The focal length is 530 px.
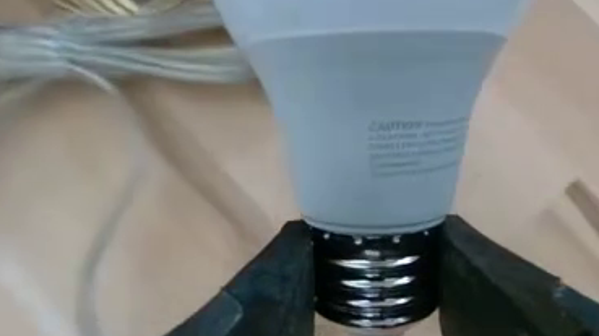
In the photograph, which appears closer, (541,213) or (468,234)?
(468,234)

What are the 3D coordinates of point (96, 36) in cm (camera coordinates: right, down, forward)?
(-6.6, -4.3, 17.5)

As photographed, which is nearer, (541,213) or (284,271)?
(284,271)

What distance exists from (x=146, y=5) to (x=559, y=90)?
0.139m

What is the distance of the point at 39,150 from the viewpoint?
0.186 metres

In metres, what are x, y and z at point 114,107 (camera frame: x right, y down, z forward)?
(-0.063, -0.021, 0.183)

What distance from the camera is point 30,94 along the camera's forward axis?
0.190 meters

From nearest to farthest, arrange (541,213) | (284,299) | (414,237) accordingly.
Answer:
(284,299) < (414,237) < (541,213)

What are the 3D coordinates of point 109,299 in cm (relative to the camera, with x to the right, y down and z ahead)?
(-6.2, 4.3, 17.6)

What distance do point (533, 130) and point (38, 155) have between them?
6.63 inches

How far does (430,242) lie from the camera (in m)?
0.096

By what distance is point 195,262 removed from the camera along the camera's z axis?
0.174 meters

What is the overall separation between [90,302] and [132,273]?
1.7 centimetres

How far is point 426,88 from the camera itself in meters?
0.085

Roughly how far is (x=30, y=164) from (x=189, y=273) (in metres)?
0.069

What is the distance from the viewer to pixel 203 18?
17.0cm

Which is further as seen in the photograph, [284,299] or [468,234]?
[468,234]

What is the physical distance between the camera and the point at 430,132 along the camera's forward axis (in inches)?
3.50

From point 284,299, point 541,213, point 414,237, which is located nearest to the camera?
point 284,299

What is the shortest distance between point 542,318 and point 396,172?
34mm

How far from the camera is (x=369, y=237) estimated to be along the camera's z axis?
0.305 feet

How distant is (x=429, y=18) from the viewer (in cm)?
7.9

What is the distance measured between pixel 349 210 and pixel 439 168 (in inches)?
0.69
